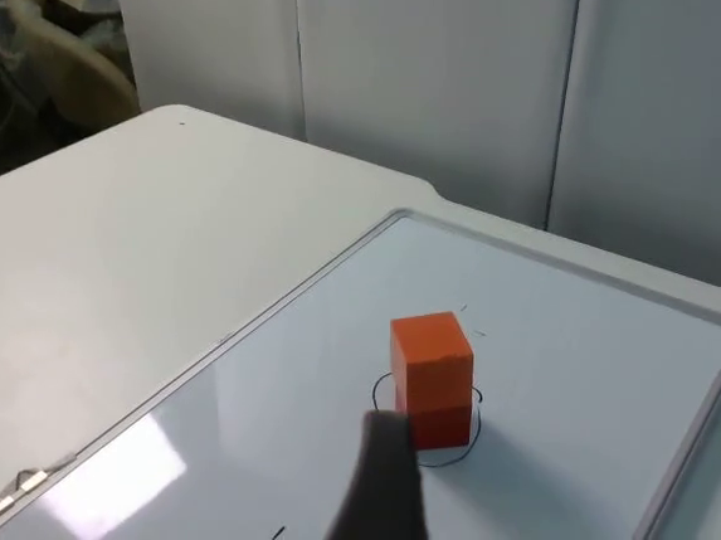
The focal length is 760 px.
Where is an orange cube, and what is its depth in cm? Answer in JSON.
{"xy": [432, 351], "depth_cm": 54.2}
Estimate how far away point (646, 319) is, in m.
0.722
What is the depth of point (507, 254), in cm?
82.2
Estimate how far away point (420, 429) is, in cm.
58.2
